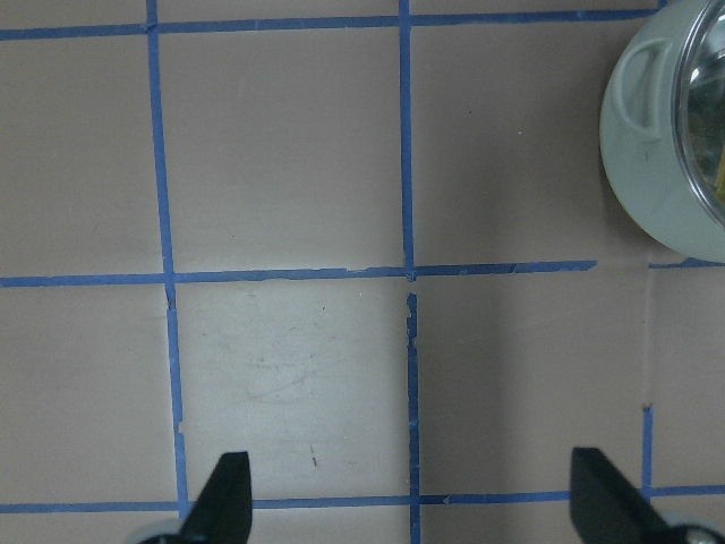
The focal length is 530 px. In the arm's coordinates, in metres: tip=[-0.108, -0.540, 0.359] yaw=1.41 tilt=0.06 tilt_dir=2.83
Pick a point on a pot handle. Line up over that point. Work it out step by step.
Pot handle: at (646, 124)
Where the gripper would land: (377, 311)
Gap right in the image ~ 0.204 m
Gap up in the image ~ 0.155 m
Image right, in the arm's axes = (cos(yaw), sin(yaw)) = (cos(1.41), sin(1.41)) = (0.160, 0.987)
Image up, in the arm's axes = (-sin(yaw), cos(yaw)) = (-0.987, 0.160)
Move = gap right * image right + gap up * image up = 0.204 * (0.160, 0.987) + 0.155 * (-0.987, 0.160) = (-0.120, 0.226) m
Target = tip + move = (-0.108, -0.540) + (-0.120, 0.226) = (-0.228, -0.314) m
Length of the move = sqrt((-0.120)**2 + 0.226**2) = 0.256 m
Lined up before moving (within 0.02 m)? 0.256 >= 0.02, so no
